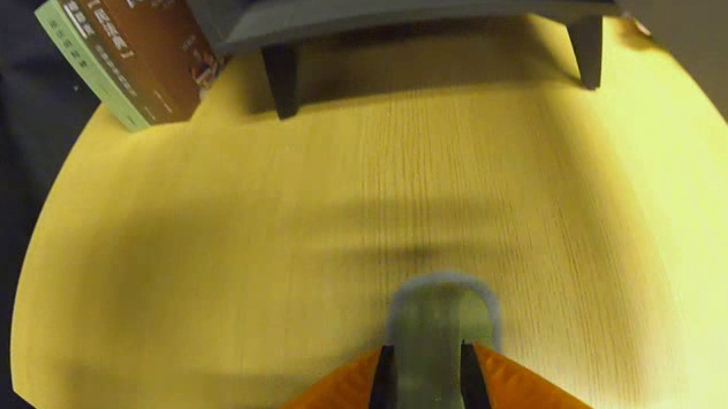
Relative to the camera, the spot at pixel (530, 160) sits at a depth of 0.296 metres.
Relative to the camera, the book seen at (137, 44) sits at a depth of 0.329 metres.
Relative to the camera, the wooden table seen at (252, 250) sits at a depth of 0.300 metres.
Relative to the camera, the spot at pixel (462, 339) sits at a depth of 0.217 metres.
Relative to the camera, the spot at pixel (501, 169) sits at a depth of 0.296 metres.
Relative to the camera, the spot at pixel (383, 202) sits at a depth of 0.303 metres.
